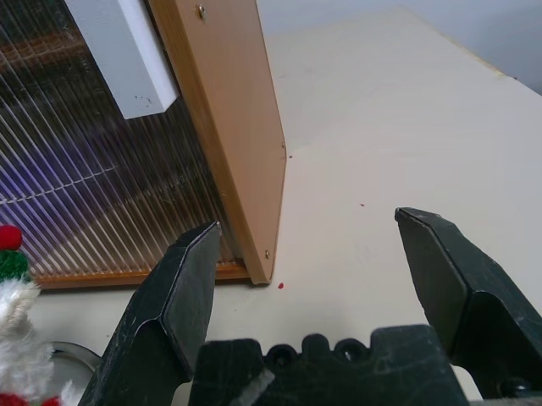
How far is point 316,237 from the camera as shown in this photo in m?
0.22

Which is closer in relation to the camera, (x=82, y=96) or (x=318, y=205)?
(x=82, y=96)

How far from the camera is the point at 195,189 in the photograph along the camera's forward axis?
0.16 metres

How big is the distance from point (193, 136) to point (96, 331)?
13.5cm

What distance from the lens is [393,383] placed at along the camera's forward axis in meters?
0.05

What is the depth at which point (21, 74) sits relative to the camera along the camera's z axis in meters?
0.14

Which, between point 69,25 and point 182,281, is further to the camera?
point 69,25

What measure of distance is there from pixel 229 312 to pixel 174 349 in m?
0.12

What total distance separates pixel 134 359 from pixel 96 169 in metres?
0.12

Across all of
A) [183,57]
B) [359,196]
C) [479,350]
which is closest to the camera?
[479,350]

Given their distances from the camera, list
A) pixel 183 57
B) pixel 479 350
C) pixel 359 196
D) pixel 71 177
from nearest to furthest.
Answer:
pixel 479 350 → pixel 183 57 → pixel 71 177 → pixel 359 196

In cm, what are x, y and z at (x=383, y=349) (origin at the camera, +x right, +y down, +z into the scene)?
(2.0, 2.7, 5.8)

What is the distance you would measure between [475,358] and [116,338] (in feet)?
0.24

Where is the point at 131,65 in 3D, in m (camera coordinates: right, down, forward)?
(-0.050, -0.049, 0.121)

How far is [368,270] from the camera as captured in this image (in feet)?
0.62

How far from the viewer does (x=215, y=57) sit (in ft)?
0.46

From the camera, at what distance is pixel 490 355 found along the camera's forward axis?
0.06 m

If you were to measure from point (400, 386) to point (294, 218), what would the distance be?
18.5 centimetres

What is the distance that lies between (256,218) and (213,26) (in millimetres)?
97

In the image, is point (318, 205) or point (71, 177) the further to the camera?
point (318, 205)

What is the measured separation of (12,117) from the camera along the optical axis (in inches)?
5.79

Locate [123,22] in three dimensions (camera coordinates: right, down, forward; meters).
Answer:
(-0.050, -0.061, 0.112)

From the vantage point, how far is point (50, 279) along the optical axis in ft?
0.72
